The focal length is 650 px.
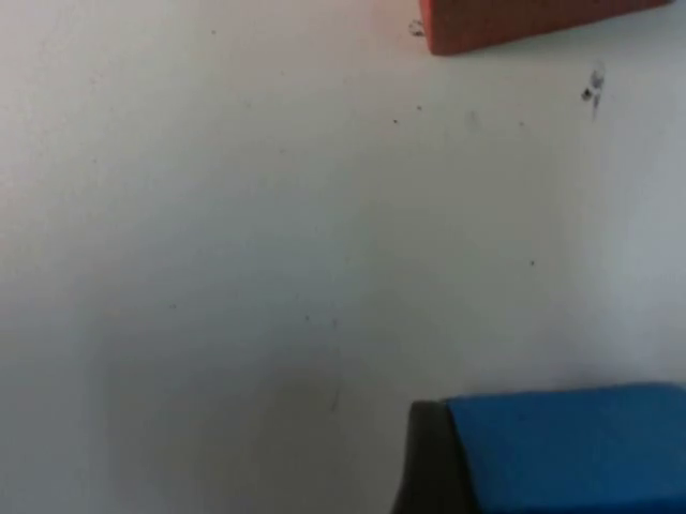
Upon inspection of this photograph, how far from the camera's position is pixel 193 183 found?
0.153 metres

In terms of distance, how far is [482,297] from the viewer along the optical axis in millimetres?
146

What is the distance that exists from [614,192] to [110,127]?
0.114 meters

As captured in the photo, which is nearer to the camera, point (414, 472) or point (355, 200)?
point (414, 472)

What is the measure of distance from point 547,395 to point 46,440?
4.73 inches

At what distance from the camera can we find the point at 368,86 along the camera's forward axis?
0.478ft

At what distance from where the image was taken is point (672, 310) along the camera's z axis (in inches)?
5.53

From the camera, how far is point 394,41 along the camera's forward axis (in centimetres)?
14.4

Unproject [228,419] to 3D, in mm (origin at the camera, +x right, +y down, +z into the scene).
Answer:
(-27, 34, 156)

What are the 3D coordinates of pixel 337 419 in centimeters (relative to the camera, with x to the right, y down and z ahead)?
(-0.1, 3.4, 15.2)

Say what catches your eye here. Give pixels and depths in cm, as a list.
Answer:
- blue cube [568,451]: 11.2 cm

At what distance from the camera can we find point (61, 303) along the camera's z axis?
0.160 meters

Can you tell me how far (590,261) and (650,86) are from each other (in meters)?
0.038

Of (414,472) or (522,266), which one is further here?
(522,266)

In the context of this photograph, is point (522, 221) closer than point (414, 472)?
No

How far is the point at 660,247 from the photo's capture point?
0.140m

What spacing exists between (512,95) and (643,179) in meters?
0.033

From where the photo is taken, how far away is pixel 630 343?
0.466ft
